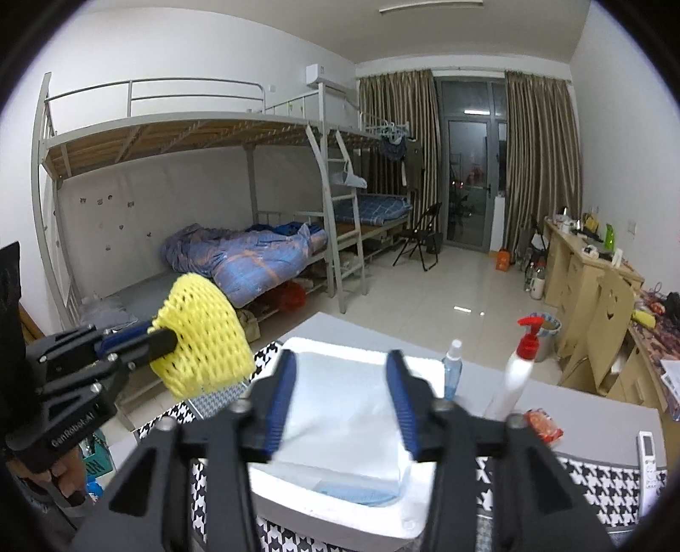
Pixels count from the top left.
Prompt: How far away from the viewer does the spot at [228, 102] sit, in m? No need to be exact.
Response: 1.89 metres

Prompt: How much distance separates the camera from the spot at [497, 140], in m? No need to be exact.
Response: 2.70 metres

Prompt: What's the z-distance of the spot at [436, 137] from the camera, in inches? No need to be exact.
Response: 120 inches

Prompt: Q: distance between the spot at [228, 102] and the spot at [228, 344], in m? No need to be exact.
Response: 2.75 metres

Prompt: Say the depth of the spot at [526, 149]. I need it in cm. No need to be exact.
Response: 238 centimetres

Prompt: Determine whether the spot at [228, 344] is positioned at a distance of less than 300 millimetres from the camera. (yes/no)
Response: yes

